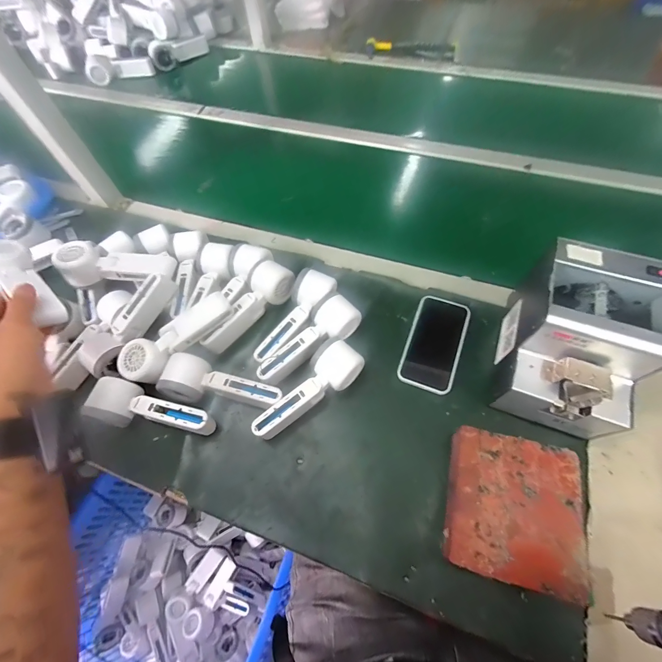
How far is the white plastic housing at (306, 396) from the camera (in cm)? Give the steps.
Edges: (354, 350), (264, 440)
Actual size across the line of sight: about 17.0 cm
Size in the image = sqrt((354 - 264)^2 + (440 - 350)^2) = 127 px
Focal length: about 330 px
Depth = focal length * actual size / size in the image = 330 * 17.0 / 127 = 44.2 cm
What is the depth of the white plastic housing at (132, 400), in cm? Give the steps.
Edges: (91, 390), (213, 433)
Actual size across the line of sight: about 17.0 cm
Size in the image = sqrt((213 - 91)^2 + (433 - 390)^2) = 129 px
Depth = focal length * actual size / size in the image = 330 * 17.0 / 129 = 43.5 cm
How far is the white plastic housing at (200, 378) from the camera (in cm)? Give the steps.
Edges: (165, 366), (269, 407)
Actual size across the line of sight: about 15.3 cm
Size in the image = sqrt((269 - 165)^2 + (407 - 366)^2) = 112 px
Depth = focal length * actual size / size in the image = 330 * 15.3 / 112 = 45.1 cm
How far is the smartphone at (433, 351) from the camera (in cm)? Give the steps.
Edges: (447, 300), (421, 389)
Actual size across the line of sight: about 13.5 cm
Size in the image = sqrt((447 - 421)^2 + (389 - 300)^2) = 93 px
Depth = focal length * actual size / size in the image = 330 * 13.5 / 93 = 47.9 cm
